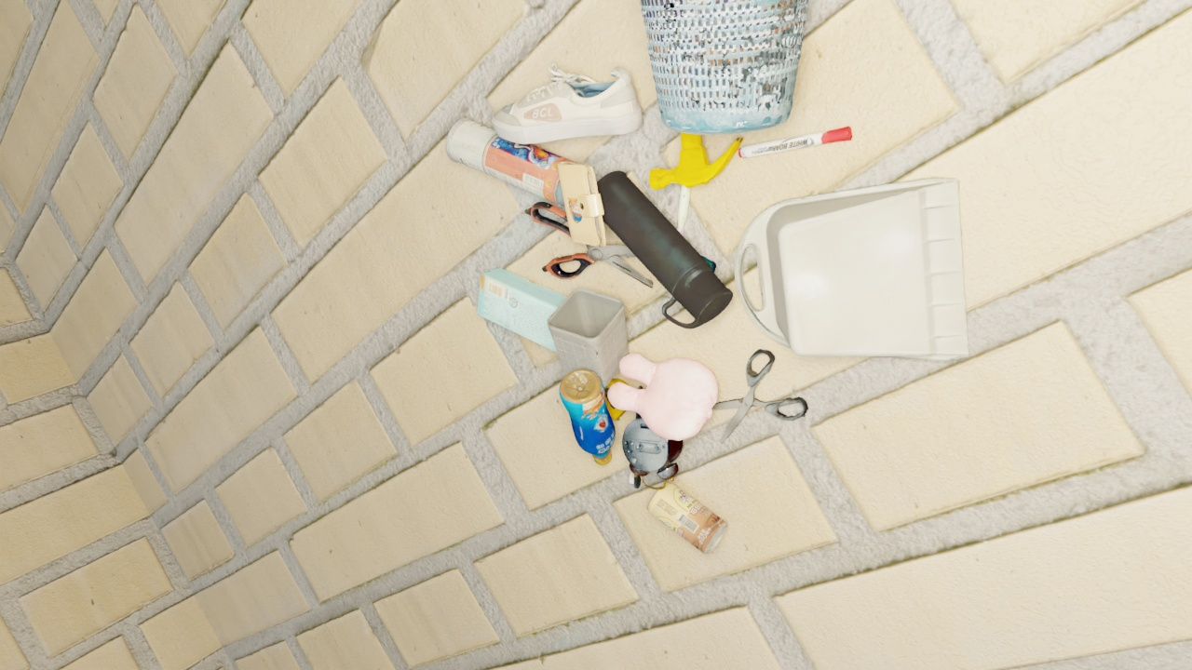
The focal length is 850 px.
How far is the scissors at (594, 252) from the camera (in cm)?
126.6
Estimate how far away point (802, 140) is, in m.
1.050
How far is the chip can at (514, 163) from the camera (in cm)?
128.3
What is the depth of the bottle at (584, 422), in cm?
130.5
